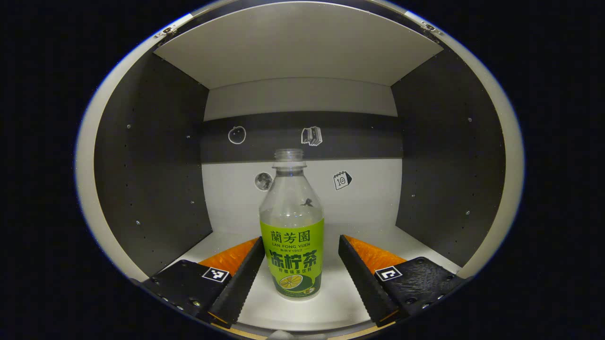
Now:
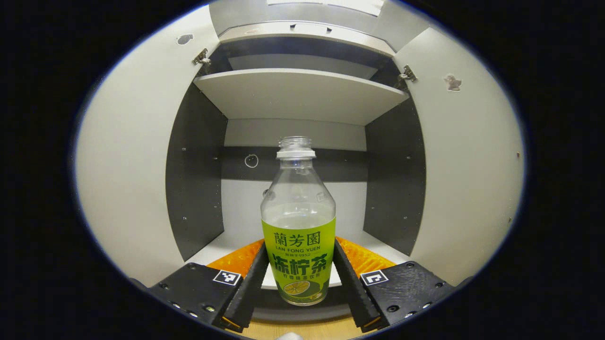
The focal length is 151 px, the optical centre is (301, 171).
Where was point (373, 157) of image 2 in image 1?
[409, 123]
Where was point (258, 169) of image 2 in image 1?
[247, 145]
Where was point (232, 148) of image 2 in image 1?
[213, 121]
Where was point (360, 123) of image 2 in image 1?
[384, 82]
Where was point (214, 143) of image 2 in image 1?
[190, 120]
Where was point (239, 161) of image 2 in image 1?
[221, 138]
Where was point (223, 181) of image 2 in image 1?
[203, 167]
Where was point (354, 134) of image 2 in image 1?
[379, 95]
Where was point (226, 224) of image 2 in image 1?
[213, 221]
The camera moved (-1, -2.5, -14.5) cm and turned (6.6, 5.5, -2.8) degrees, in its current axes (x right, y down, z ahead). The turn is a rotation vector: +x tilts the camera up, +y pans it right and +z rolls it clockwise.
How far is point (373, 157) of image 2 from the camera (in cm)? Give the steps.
Same point in image 1: (409, 123)
Lens distortion: too large to triangulate
Depth ≈ 44.1 cm
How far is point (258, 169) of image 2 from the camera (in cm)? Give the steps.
Same point in image 1: (247, 145)
Lens distortion: small
Without the rotation = (247, 145) rotated by (-6.6, -5.5, 2.8) degrees = (232, 159)
Disparity in x = 232 - 258 = -26 px
Pixels from centre = 232 - 301 = -69 px
Depth = (focal length · move right - pixels from centre · move ahead) / disparity = (151 · (-1) - (-69) · (-14.5)) / (-26) = (-151 - 1000.5) / (-26) = -1151.5 / (-26) = 44.3 cm
